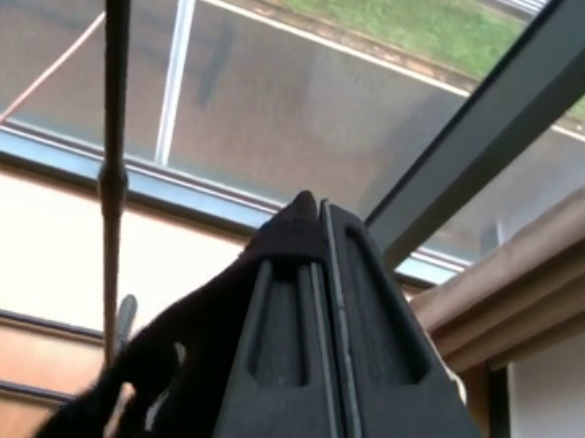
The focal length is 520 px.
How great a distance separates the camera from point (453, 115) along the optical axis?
113.7 cm

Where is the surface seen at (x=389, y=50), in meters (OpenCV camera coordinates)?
(0.185, -0.322, 1.029)

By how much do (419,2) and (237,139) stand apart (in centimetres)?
55.5

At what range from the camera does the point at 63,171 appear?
54.10 inches

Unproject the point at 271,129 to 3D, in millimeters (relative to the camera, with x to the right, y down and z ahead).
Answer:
(-51, -212, 1266)

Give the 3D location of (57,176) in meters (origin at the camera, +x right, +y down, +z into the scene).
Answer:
(-0.635, -0.114, 1.399)

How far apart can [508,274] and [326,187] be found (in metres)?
0.533

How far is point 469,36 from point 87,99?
88.1 cm

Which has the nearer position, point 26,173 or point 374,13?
point 374,13

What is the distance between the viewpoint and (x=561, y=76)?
81.9cm

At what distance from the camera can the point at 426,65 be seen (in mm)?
1045

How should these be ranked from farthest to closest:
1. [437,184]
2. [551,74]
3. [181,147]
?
[181,147]
[437,184]
[551,74]

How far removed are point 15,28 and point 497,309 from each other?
121.9 cm

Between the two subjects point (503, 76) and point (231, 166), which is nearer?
point (503, 76)

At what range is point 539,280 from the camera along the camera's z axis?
40.68 inches

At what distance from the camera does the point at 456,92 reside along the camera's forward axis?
1086mm

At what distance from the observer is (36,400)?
112.4 cm

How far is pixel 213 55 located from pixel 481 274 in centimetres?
73.9

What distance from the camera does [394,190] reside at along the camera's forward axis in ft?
4.463

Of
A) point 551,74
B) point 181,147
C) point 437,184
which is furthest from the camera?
point 181,147

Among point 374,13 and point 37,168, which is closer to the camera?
point 374,13

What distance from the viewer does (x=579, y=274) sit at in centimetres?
95.8

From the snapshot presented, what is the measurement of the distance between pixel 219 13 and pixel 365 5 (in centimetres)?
27.5
